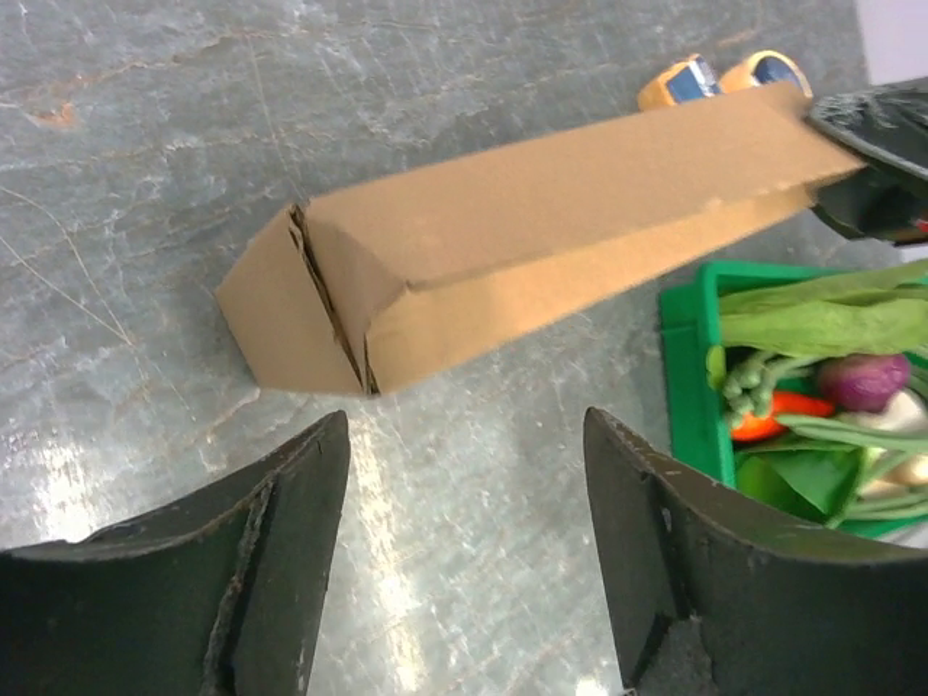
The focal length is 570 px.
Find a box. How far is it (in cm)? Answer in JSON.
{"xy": [374, 286], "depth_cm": 14.7}
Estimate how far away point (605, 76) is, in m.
0.48
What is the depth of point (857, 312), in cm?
45.6
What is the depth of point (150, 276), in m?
0.30
